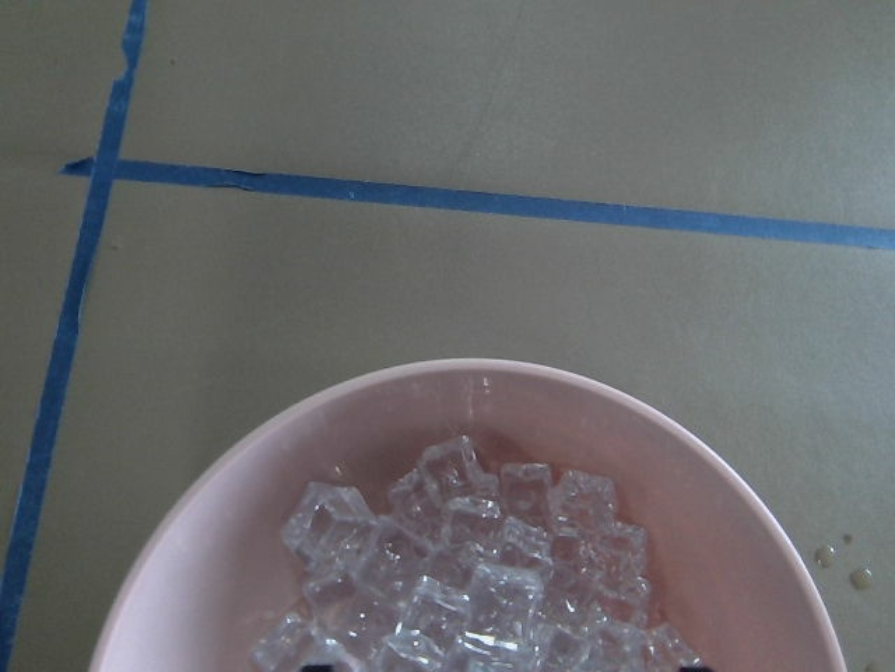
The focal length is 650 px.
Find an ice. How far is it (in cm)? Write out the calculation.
Position in the image: (526, 483)
Edge pixels: (525, 464), (525, 521)
Size in the image = 521 - 464 = 57 px
Physical size ≈ 2.1 cm
Depth = focal length * physical size / size in the image = 650 * 2.1 / 57 = 23.9 cm
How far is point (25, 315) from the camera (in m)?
0.28
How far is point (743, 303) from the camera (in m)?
0.30
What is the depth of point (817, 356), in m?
0.30
